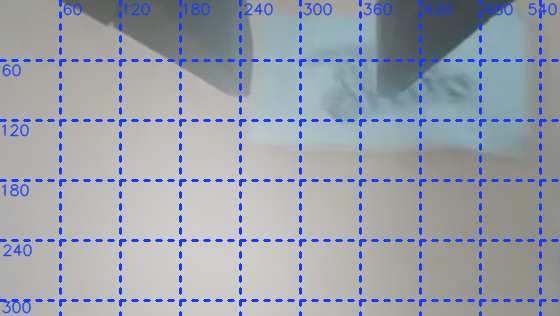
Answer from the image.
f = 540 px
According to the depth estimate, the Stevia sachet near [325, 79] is 131 millimeters from the camera.
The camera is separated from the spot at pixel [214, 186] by 129 millimeters.
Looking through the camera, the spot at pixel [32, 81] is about 155 millimeters away.
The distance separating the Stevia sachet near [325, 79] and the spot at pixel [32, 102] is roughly 77 millimeters.
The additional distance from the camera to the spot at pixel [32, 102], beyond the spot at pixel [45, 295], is 22 millimeters.
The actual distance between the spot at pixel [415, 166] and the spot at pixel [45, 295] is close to 87 millimeters.
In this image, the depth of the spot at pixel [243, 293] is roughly 118 millimeters.
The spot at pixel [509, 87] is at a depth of 118 millimeters.
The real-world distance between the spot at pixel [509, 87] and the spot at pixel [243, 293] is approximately 74 millimeters.
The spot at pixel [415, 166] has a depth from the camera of 117 millimeters.
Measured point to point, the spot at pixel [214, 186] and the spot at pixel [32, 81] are 62 millimeters apart.
